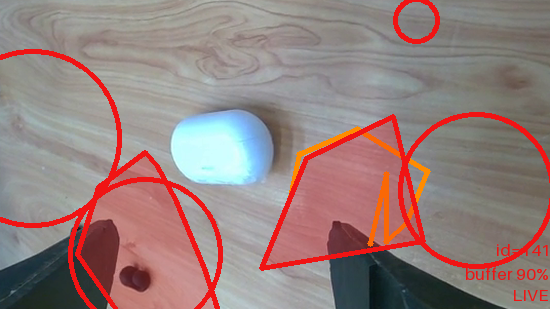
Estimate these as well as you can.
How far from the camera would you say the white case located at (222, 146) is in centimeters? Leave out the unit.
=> 22.4
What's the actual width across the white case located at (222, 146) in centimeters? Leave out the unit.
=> 3.9
